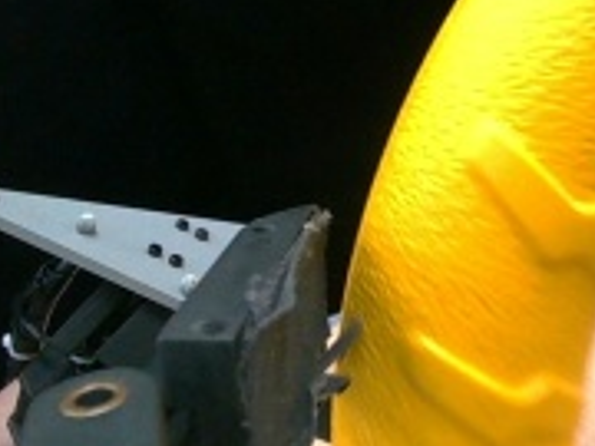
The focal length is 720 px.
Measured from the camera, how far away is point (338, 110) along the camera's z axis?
1.229m

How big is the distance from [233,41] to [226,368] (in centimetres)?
111.2

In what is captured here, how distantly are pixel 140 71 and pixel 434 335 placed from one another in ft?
3.540

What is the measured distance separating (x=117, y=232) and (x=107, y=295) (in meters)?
0.021

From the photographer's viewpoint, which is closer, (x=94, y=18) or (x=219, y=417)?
(x=219, y=417)

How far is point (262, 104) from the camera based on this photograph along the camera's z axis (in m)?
1.192

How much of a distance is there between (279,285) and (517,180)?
4.1cm

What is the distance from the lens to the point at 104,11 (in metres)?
1.075

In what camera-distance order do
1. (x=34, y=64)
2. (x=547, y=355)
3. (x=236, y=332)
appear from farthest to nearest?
1. (x=34, y=64)
2. (x=547, y=355)
3. (x=236, y=332)

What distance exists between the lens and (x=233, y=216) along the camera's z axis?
1.241 m

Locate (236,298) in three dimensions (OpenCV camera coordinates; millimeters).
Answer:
(-6, 8, 83)

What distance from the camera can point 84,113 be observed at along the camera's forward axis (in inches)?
43.86

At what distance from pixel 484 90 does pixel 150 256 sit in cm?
15.3

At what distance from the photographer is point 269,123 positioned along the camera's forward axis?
120.6cm

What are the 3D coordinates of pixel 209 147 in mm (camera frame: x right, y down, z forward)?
(-130, -120, 1191)

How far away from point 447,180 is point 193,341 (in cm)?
5.2

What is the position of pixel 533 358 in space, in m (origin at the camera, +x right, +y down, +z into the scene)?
(0.033, 0.019, 0.097)

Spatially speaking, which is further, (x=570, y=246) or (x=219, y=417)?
(x=570, y=246)

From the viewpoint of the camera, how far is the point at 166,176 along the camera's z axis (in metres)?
1.185

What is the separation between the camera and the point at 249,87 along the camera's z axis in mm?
1177

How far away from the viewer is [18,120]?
1.089m

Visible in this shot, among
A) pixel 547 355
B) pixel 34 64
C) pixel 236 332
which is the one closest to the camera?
pixel 236 332

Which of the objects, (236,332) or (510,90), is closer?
(236,332)
